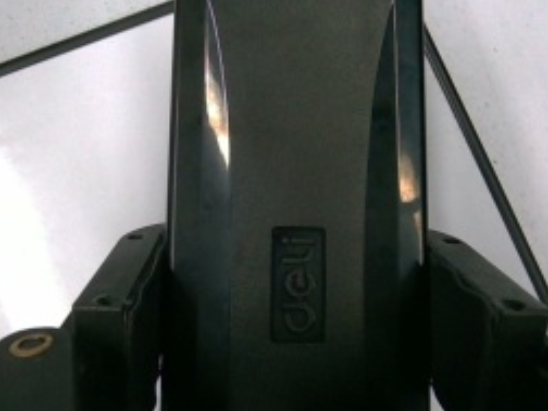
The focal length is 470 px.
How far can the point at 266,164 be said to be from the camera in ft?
0.263

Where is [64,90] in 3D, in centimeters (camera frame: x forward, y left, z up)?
(11.6, 5.3, 2.9)

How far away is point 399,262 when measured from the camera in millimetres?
80

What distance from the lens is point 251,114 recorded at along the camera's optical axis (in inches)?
3.19

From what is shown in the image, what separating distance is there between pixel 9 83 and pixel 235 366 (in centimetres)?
9.2

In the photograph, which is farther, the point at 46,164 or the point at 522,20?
the point at 522,20

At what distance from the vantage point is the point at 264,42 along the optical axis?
0.271 feet

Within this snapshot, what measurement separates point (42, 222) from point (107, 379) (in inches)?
2.52

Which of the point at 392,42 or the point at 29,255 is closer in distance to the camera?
the point at 392,42

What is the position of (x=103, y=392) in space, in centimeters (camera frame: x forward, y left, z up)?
(6.1, 2.3, -2.5)

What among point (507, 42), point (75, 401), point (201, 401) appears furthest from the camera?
point (507, 42)

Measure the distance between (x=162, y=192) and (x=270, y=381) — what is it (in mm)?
58

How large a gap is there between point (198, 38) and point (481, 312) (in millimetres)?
62

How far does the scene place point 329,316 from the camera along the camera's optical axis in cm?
7.8

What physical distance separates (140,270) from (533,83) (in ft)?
0.395

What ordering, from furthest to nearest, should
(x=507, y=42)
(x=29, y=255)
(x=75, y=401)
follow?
(x=507, y=42) > (x=29, y=255) > (x=75, y=401)

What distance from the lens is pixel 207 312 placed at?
76 mm

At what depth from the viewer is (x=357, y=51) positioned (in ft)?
0.276

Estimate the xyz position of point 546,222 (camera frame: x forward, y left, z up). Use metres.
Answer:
(0.131, -0.072, -0.005)

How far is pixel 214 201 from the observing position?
7.9 cm

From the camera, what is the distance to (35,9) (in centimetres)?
12.2

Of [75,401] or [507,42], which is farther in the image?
[507,42]
